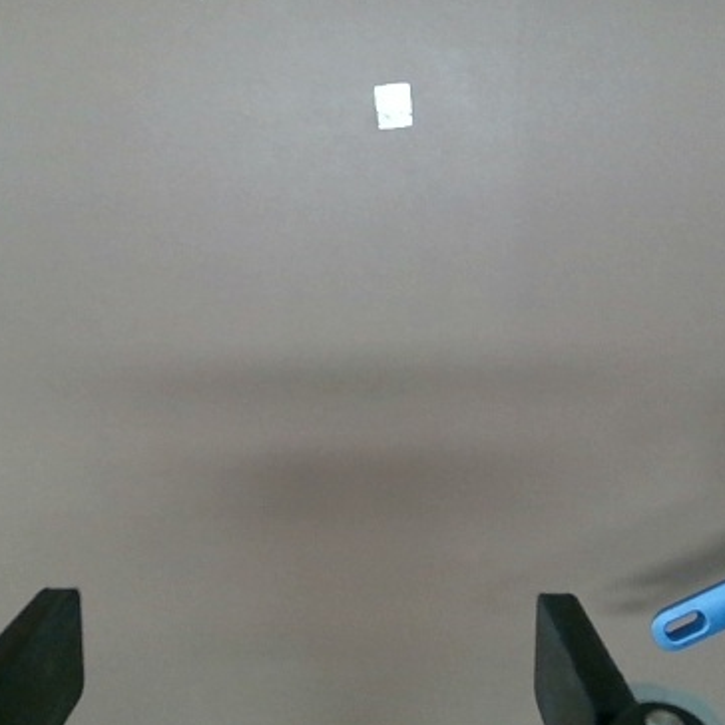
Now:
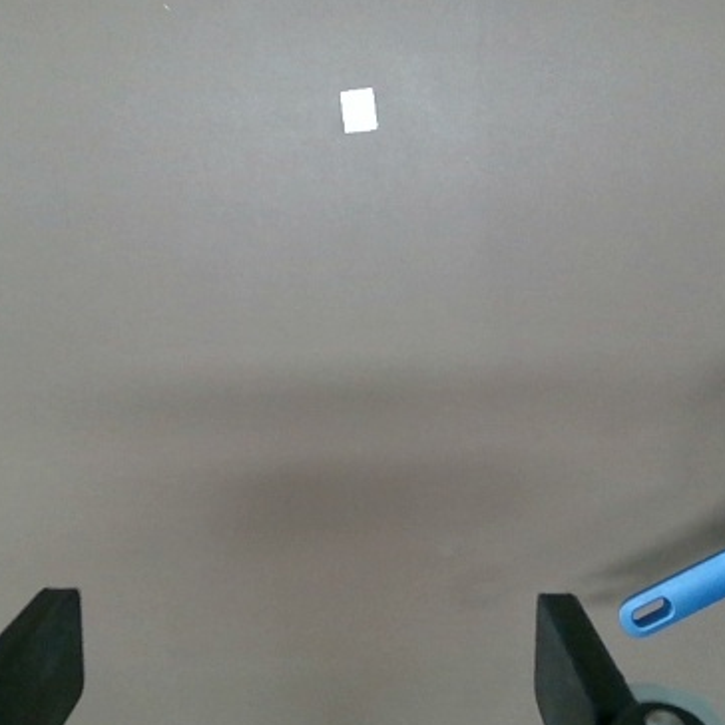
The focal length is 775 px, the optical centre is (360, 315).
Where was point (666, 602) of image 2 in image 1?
[700, 615]
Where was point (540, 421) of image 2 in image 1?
[572, 426]
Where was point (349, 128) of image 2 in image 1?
[383, 124]
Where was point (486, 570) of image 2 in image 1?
[513, 576]
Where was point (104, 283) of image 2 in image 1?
[132, 277]
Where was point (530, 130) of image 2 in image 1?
[569, 128]
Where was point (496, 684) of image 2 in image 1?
[520, 690]
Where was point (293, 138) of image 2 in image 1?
[326, 133]
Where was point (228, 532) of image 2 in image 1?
[251, 531]
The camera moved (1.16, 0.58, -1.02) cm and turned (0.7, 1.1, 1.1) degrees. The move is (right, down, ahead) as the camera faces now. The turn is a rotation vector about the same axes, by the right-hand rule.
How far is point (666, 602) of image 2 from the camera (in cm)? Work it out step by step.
Same point in image 1: (700, 615)
Lens distortion: small
Corrected for the turn = (700, 615) rotated by (-0.7, -1.1, -1.1) degrees = (690, 617)
Disparity in x = 690 - 666 = 24 px
Pixels from centre = 690 - 360 = 330 px
Depth = (focal length * move right - pixels from centre * move ahead) / disparity = (775 * 1.16 - 330 * (-1.02)) / 24 = (899 - (-336.6)) / 24 = 1235.6 / 24 = 51.5 cm
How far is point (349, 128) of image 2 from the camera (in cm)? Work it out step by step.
Same point in image 1: (383, 124)
Lens distortion: small
Corrected for the turn = (383, 124) rotated by (-0.7, -1.1, -1.1) degrees = (365, 134)
Disparity in x = 365 - 349 = 16 px
Pixels from centre = 365 - 360 = 5 px
Depth = (focal length * move right - pixels from centre * move ahead) / disparity = (775 * 1.16 - 5 * (-1.02)) / 16 = (899 - (-5.1)) / 16 = 904.1 / 16 = 56.5 cm
